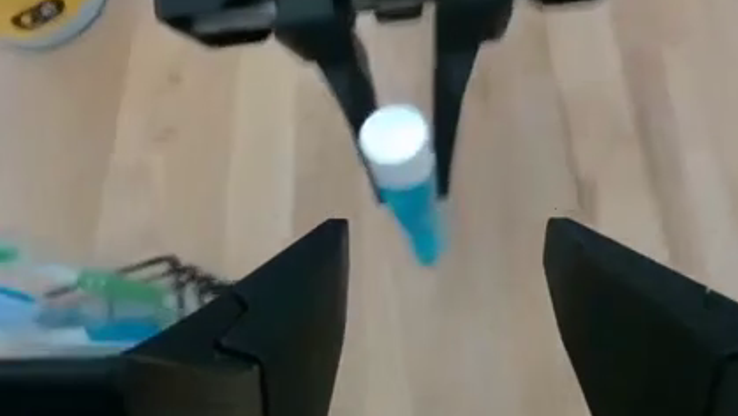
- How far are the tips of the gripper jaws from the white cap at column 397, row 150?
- About 75 millimeters.
